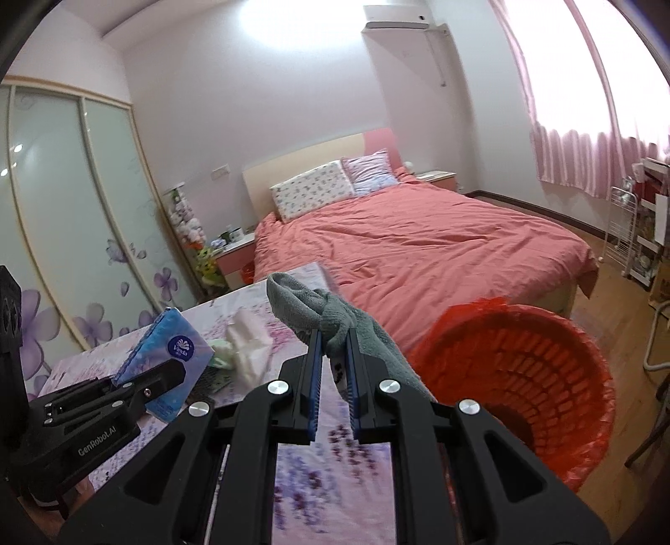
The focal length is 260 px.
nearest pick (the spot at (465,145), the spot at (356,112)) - The spot at (356,112).
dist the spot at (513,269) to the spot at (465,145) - 8 ft.
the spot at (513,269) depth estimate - 2 ft.
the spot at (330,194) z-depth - 7 ft.
